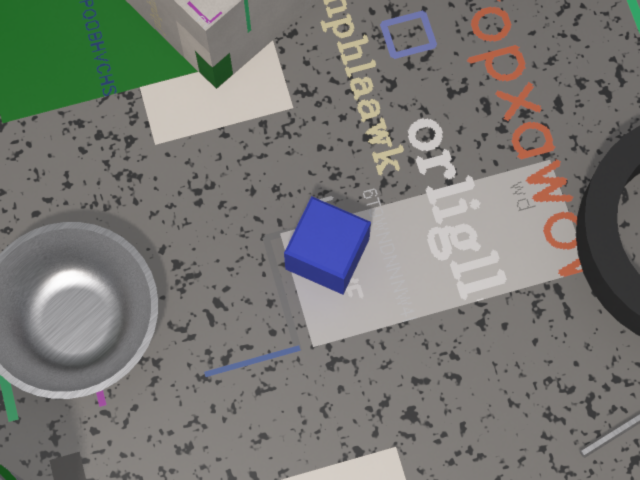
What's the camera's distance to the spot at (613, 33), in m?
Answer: 0.669 m
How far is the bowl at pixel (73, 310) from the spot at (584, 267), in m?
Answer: 0.227 m
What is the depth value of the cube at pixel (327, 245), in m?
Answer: 0.609 m
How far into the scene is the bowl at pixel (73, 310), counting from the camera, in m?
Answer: 0.626 m
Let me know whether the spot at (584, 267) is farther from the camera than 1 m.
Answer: no
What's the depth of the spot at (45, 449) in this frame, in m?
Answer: 0.611 m
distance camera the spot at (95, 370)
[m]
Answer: 0.614 m
